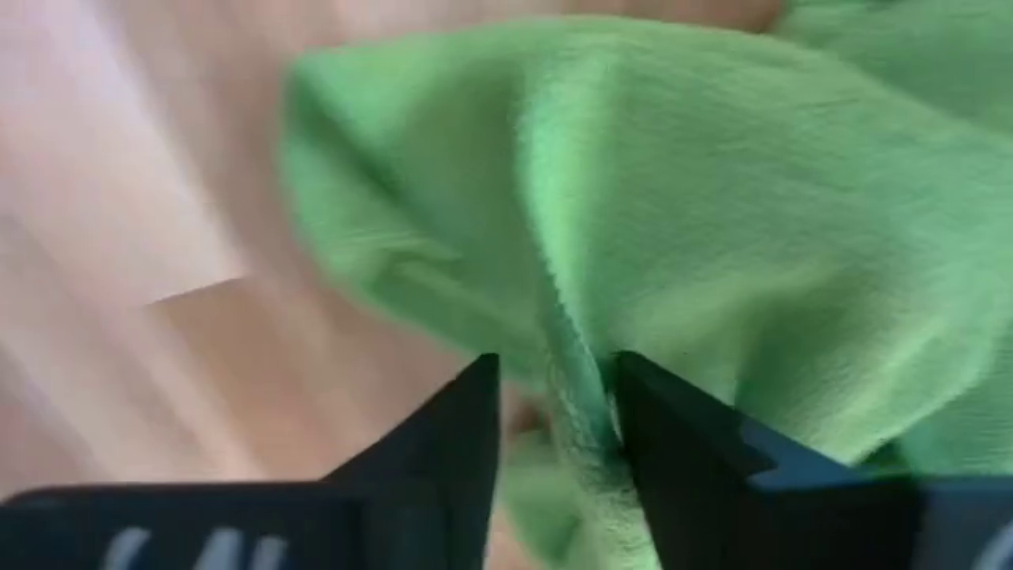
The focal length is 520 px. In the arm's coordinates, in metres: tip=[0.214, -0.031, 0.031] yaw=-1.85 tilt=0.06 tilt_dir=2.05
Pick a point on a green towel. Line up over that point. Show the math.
Green towel: pixel (713, 198)
Spot straight below the gripper: (564, 374)
Error right in the picture: about 0.033 m
Error up in the picture: about 0.033 m
Picture right, in the arm's axes = (cos(yaw), sin(yaw)) = (cos(-1.85), sin(-1.85)) = (-0.276, -0.961)
Picture up, in the arm's axes = (-sin(yaw), cos(yaw)) = (0.961, -0.276)
Move = error right * picture right + error up * picture up = 0.033 * (-0.276, -0.961) + 0.033 * (0.961, -0.276) = (0.023, -0.041) m
Goal = tip + move = (0.214, -0.031) + (0.023, -0.041) = (0.237, -0.072) m
Length of the move = sqrt(0.023^2 + (-0.041)^2) = 0.047 m
Lined up before moving (within 0.02 m)? 0.047 >= 0.02, so no
